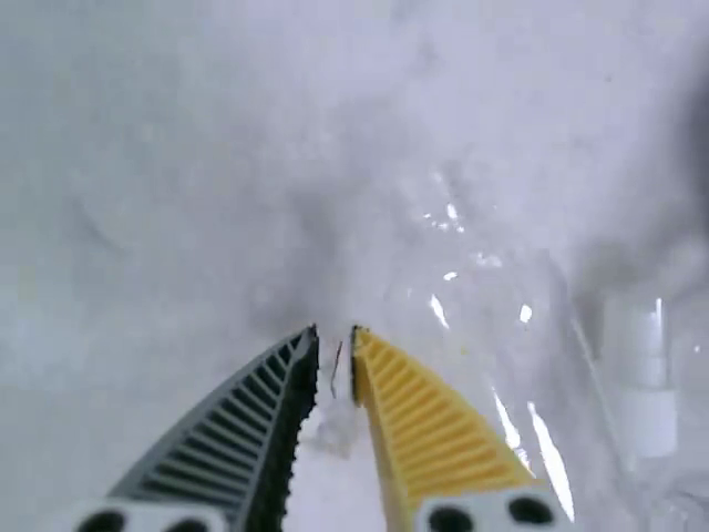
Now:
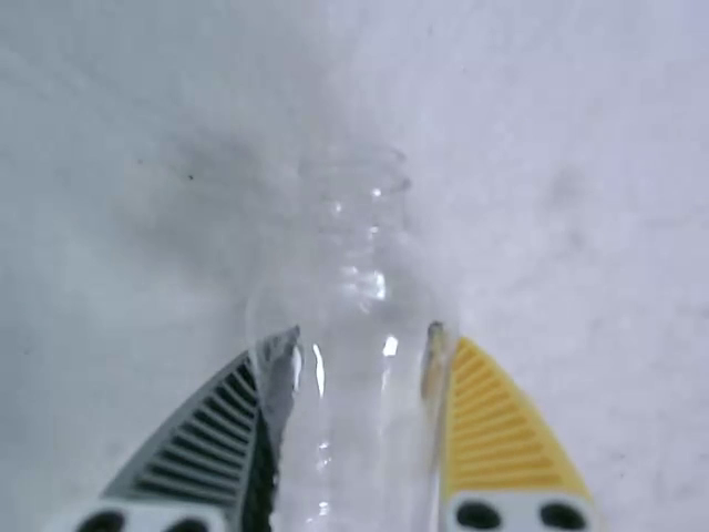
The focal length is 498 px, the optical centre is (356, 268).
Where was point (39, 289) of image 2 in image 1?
out of view
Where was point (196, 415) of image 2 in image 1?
on the gripper
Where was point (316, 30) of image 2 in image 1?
out of view
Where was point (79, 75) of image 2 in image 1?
out of view
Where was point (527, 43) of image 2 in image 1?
out of view
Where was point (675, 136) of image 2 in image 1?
out of view
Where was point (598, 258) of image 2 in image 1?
[450, 98]
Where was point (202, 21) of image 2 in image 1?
out of view
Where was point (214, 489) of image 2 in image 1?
on the gripper
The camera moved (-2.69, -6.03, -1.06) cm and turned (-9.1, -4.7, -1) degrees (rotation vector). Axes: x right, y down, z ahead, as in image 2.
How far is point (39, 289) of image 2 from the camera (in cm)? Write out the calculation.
Same point in image 1: out of view, so can't triangulate
Estimated depth ~ 12.8 cm
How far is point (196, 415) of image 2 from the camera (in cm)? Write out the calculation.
Same point in image 1: it moves with the camera, so can't triangulate
Estimated depth ~ 11.1 cm
